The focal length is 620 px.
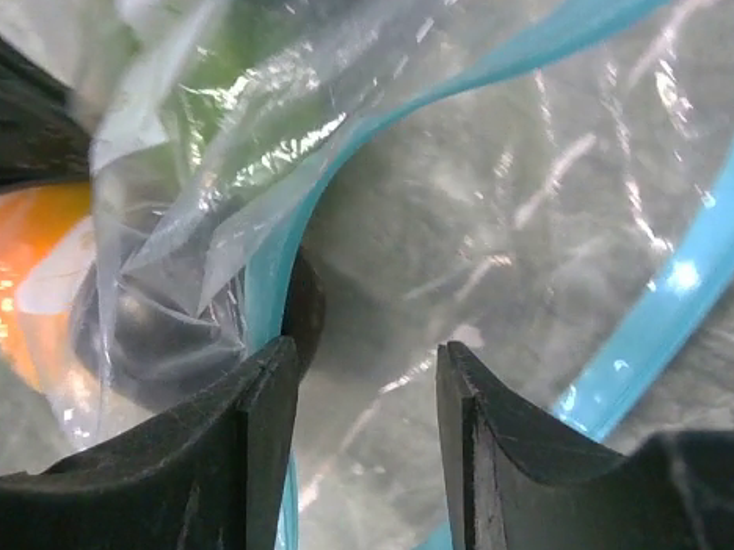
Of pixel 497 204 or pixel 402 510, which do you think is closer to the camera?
pixel 497 204

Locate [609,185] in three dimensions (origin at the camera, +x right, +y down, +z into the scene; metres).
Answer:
(0.061, -0.022, 0.152)

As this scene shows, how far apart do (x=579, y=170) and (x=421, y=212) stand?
0.156ft

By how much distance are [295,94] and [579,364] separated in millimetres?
106

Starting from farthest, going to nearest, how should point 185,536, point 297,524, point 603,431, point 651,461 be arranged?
1. point 297,524
2. point 603,431
3. point 185,536
4. point 651,461

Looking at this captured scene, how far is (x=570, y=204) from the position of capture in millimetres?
158

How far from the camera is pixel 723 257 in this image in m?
0.14

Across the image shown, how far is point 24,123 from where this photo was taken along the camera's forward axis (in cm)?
18.1

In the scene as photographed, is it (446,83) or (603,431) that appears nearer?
(603,431)

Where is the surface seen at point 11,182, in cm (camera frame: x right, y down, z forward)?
(-11.0, -2.9, 19.3)

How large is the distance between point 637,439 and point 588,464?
0.09 metres

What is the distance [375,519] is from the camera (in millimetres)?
196

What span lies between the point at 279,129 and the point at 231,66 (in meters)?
0.02

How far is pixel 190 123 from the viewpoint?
17.2 cm

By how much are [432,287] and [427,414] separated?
1.50 inches

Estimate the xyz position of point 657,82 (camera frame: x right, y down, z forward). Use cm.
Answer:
(7.0, -4.6, 14.5)

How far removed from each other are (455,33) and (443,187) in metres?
0.04

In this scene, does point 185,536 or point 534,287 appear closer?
point 185,536

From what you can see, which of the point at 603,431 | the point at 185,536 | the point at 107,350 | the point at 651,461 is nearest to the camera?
the point at 651,461

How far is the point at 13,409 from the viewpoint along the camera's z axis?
0.32 m

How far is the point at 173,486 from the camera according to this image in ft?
0.22

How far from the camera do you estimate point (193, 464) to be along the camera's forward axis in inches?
2.97

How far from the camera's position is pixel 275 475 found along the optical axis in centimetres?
11.7
